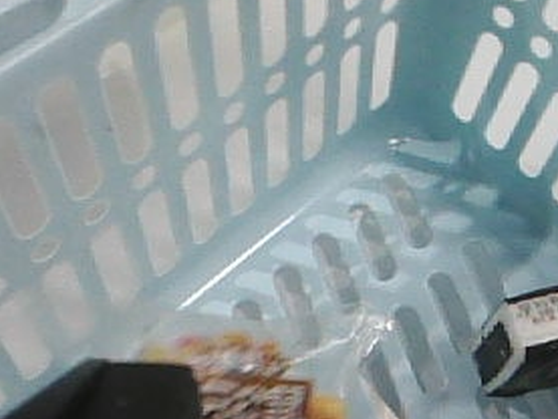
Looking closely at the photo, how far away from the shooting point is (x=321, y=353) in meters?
0.395

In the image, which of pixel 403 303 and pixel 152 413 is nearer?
pixel 152 413

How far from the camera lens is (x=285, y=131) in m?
0.383

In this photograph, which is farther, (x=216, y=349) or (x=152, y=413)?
(x=216, y=349)

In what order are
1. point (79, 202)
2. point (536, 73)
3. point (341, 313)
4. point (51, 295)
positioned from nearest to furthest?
point (79, 202) < point (51, 295) < point (536, 73) < point (341, 313)

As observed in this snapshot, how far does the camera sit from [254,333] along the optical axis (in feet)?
1.239

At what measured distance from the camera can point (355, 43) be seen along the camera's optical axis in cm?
37.4

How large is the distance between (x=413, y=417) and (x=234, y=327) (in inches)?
3.07

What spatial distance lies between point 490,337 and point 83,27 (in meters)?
0.187

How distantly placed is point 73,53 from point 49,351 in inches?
5.31

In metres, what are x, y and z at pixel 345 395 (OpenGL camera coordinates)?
(0.026, -0.073, -0.386)

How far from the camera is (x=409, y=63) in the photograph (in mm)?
408

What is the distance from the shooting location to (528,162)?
406 mm

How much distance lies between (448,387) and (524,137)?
107 millimetres

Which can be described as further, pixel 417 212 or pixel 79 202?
pixel 417 212

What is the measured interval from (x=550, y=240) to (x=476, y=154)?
1.99 inches

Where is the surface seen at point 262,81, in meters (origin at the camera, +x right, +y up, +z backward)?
(-0.005, 0.044, -0.346)

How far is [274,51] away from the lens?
33.9 centimetres

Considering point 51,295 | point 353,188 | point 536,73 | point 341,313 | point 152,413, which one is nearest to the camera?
point 152,413

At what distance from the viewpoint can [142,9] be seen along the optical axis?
10.95 inches

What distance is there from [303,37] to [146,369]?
0.804ft

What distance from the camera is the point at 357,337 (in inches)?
15.66

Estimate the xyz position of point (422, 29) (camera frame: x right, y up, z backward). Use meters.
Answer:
(0.057, 0.072, -0.390)
